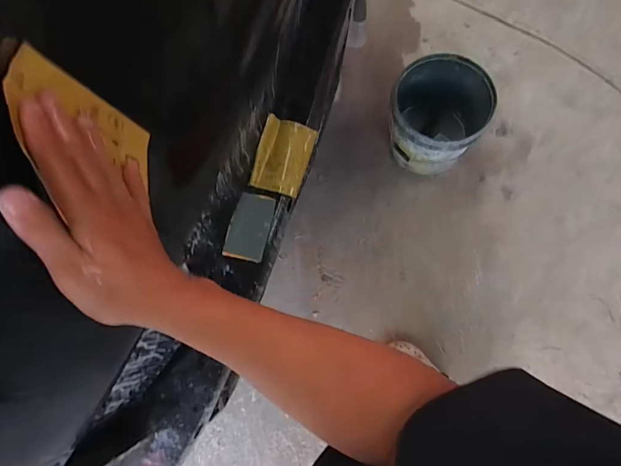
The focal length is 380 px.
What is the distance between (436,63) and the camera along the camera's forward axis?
1.146 meters

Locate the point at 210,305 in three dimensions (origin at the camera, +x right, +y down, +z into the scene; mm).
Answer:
(-72, 53, 279)

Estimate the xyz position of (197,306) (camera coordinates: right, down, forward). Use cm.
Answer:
(-8.0, 5.2, 27.4)

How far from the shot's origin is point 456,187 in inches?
51.89

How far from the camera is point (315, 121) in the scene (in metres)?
0.761

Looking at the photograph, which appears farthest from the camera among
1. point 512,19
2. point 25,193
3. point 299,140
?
point 512,19

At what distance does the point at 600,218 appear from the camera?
3.986 feet

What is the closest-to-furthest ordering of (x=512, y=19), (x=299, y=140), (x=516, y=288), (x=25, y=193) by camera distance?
(x=25, y=193), (x=299, y=140), (x=516, y=288), (x=512, y=19)

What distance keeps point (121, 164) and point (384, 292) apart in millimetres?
1087

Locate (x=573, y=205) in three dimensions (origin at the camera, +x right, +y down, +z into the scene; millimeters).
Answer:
(896, -93, 1234)

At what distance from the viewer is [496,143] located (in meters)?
1.345

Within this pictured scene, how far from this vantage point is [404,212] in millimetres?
1340

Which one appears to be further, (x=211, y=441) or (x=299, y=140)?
(x=211, y=441)

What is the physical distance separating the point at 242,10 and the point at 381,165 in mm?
984

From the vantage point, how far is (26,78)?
0.885ft

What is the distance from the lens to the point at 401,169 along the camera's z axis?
4.440 ft

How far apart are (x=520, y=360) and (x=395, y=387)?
1104 mm

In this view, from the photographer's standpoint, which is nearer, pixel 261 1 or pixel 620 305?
pixel 261 1

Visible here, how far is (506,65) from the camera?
4.459 feet

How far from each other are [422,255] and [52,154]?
1.201 metres

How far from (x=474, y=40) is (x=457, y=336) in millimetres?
1148

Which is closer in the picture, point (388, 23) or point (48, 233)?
point (48, 233)

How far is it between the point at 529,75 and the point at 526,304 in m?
0.820
